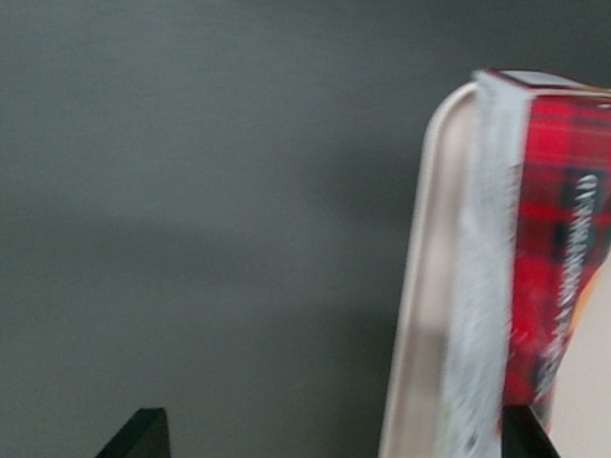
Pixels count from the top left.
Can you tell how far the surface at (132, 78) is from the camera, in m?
0.279
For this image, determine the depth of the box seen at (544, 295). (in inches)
6.4
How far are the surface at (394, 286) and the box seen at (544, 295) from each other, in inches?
5.2
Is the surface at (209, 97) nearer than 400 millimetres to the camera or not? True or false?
true
